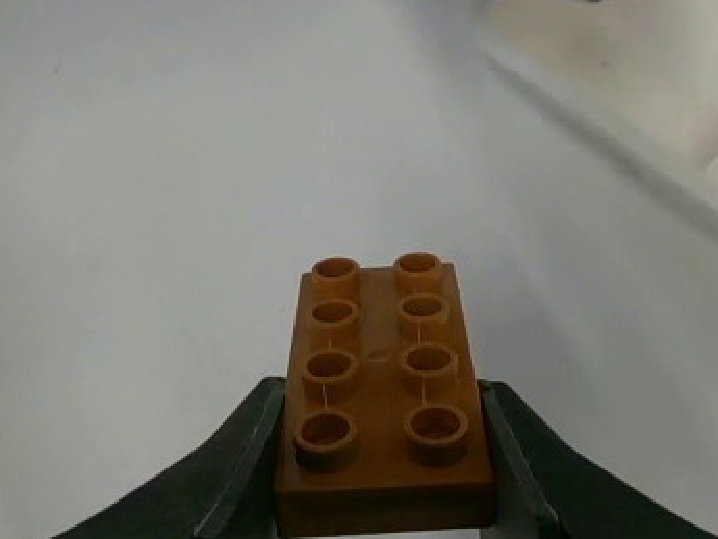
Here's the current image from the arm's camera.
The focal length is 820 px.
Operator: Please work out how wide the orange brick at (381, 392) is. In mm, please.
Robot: about 31 mm
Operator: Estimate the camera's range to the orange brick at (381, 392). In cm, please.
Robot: about 13.2 cm
